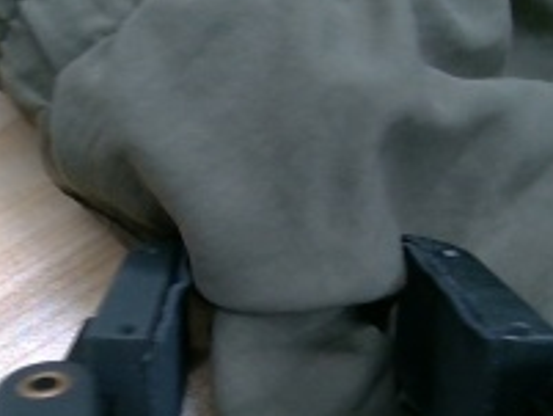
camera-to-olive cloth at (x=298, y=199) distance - 3.3 inches
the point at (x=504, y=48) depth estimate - 5.0 inches
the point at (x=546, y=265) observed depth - 4.2 inches
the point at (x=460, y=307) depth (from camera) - 3.0 inches
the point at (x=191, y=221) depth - 3.2 inches
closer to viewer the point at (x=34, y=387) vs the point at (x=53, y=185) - The point at (x=34, y=387)
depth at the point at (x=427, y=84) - 3.9 inches
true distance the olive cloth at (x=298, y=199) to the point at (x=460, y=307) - 1.0 inches
